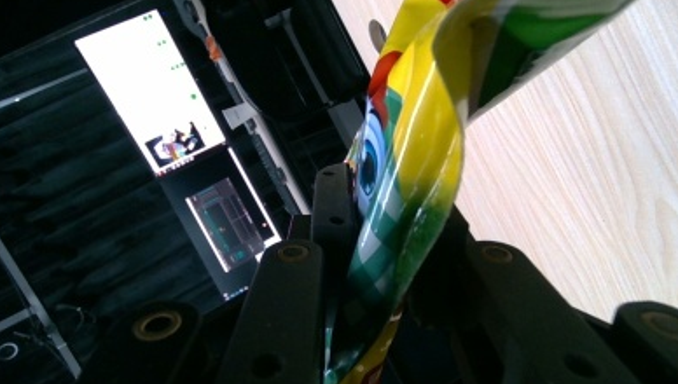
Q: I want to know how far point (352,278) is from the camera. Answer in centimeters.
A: 8 cm from the camera.
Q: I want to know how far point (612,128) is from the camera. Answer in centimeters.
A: 27 cm from the camera.
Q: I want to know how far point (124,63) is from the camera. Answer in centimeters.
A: 163 cm from the camera.
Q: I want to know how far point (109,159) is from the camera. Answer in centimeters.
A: 214 cm from the camera.
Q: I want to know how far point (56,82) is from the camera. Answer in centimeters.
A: 211 cm from the camera.
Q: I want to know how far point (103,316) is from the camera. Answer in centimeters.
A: 216 cm from the camera.
